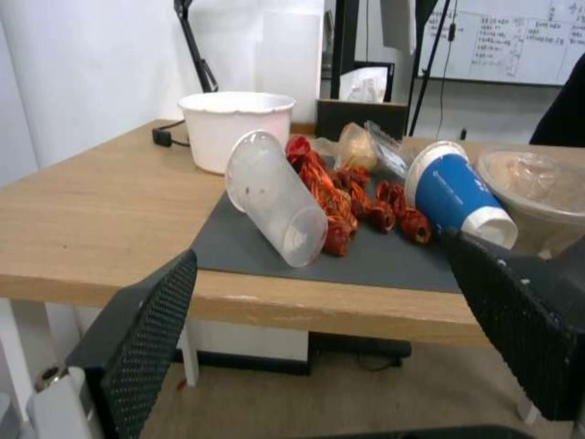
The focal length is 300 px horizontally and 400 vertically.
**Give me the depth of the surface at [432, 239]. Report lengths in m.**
0.361

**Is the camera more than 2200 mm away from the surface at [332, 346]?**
Nope.

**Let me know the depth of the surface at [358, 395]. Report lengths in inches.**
43.3

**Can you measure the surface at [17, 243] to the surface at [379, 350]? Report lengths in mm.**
1135

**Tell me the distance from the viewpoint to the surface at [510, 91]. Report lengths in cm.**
268.7

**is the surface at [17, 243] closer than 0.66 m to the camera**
Yep.

